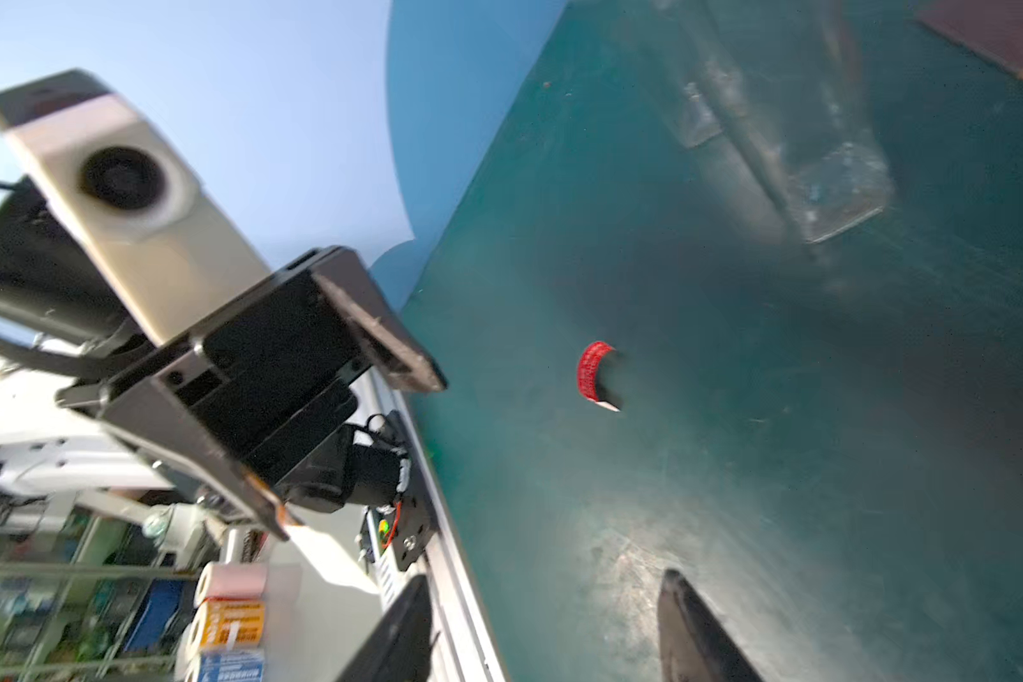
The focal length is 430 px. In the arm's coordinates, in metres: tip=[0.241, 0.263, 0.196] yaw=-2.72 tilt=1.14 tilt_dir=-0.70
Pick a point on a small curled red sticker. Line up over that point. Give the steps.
Small curled red sticker: pixel (588, 365)
Going straight down, the gripper lands at: (796, 608)
Gap right in the picture: about -0.118 m
Gap up in the picture: about 0.168 m
Picture right, in the arm's axes = (cos(yaw), sin(yaw)) = (cos(-2.72), sin(-2.72)) = (-0.912, -0.409)
Picture up, in the arm's axes = (-sin(yaw), cos(yaw)) = (0.409, -0.912)
Move = gap right * picture right + gap up * picture up = -0.118 * (-0.912, -0.409) + 0.168 * (0.409, -0.912) = (0.176, -0.105) m
Goal = tip + move = (0.241, 0.263) + (0.176, -0.105) = (0.417, 0.158) m
Length of the move = sqrt(0.176^2 + (-0.105)^2) = 0.205 m
Already lined up (within 0.02 m)? 0.205 >= 0.02, so no
